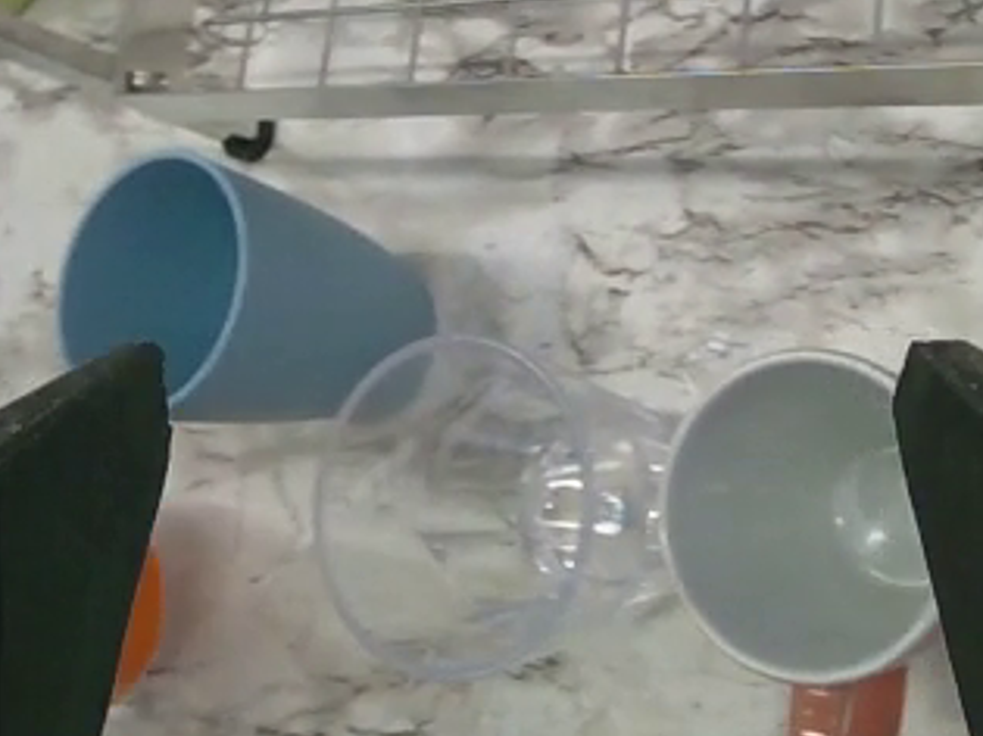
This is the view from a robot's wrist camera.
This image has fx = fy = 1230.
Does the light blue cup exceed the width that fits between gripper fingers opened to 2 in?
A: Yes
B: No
A
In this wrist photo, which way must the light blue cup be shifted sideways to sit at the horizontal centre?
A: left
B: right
B
